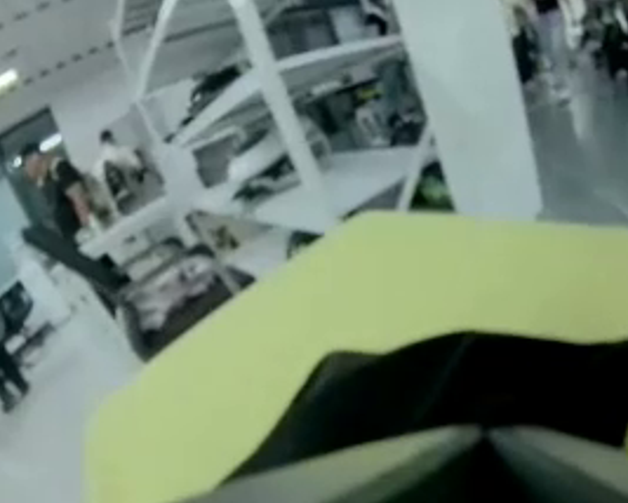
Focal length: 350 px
distance point (415, 34) to point (205, 323) (meters): 0.926
point (415, 34) z distance from camera (meters): 0.933
distance from camera to point (182, 452) (meters): 0.380
